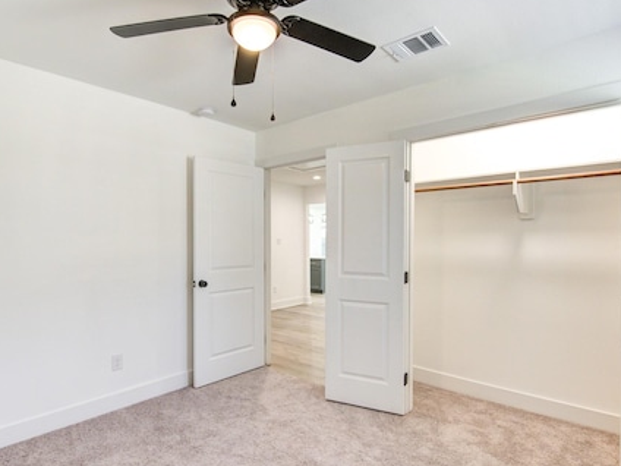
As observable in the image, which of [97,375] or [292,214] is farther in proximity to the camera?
[292,214]

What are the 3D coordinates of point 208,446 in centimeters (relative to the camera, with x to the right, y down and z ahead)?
(-64, 133, 241)

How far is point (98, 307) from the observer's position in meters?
2.83

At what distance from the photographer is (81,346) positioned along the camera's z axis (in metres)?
2.73

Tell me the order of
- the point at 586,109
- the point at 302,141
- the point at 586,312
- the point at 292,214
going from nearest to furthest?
the point at 586,109 → the point at 586,312 → the point at 302,141 → the point at 292,214

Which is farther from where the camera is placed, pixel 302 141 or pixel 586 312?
pixel 302 141

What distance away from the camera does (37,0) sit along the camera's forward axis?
72.1 inches

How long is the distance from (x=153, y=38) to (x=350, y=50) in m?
1.17

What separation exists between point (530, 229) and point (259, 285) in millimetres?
2359

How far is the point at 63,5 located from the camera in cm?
187

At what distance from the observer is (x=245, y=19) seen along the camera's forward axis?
5.20 ft

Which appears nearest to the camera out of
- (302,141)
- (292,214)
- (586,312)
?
(586,312)

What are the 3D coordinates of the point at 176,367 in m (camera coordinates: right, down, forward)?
(-1.17, 1.16, 3.34)

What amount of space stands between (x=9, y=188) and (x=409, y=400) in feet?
10.3

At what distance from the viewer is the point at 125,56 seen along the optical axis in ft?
7.91

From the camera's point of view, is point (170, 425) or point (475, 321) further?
point (475, 321)

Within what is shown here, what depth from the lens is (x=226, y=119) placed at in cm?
368

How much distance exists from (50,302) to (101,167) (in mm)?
1031

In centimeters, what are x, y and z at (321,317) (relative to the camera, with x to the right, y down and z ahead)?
(15, 137, 647)

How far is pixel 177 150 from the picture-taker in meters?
3.41

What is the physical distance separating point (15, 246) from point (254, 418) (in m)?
1.98

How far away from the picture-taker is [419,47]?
244cm

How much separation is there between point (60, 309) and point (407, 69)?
2.88 meters
